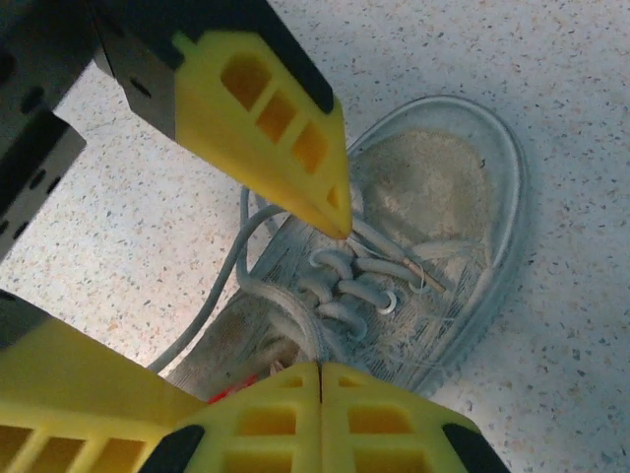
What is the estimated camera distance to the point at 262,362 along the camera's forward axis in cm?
13.1

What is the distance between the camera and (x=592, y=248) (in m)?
0.182

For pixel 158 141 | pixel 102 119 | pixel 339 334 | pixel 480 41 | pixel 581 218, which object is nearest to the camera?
pixel 339 334

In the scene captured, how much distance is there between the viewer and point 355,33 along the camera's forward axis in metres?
0.264

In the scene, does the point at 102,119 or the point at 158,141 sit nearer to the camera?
the point at 158,141

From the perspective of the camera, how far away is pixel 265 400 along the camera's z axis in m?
0.072

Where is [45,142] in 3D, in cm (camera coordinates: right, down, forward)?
(-6.9, -2.5, 9.7)

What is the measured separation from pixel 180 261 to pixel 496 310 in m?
0.174

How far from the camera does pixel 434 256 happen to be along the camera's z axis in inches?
5.89

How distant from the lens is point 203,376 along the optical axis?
13.3 cm

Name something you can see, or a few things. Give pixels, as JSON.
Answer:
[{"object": "white lace strand", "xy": [296, 315]}]

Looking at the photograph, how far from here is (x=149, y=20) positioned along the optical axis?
0.070 m

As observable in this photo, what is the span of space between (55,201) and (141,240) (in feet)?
0.277

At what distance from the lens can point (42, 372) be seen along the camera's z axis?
8.2 centimetres

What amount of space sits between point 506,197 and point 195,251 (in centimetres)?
16.9

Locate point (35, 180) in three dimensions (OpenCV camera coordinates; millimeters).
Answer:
(-75, -16, 101)

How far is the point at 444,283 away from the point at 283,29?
0.343ft

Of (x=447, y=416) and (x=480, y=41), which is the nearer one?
(x=447, y=416)
